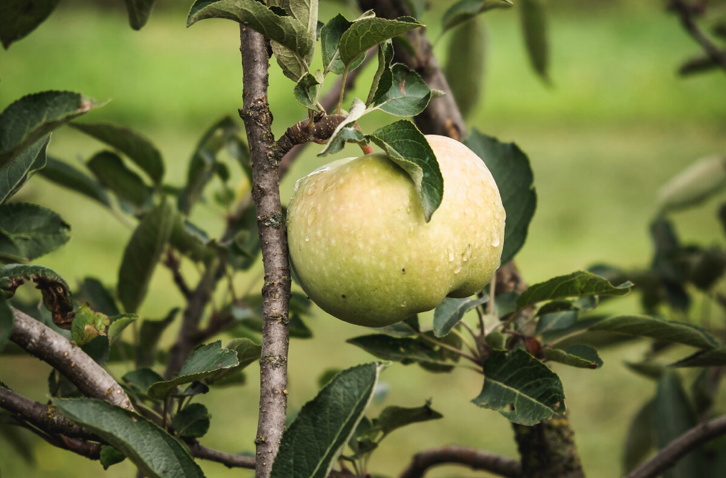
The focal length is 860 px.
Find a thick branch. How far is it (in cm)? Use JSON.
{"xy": [66, 360], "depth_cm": 30.0}
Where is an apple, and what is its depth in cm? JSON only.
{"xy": [394, 235], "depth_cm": 29.5}
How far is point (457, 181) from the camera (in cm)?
30.5
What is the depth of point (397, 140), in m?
0.291
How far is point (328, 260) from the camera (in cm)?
29.8
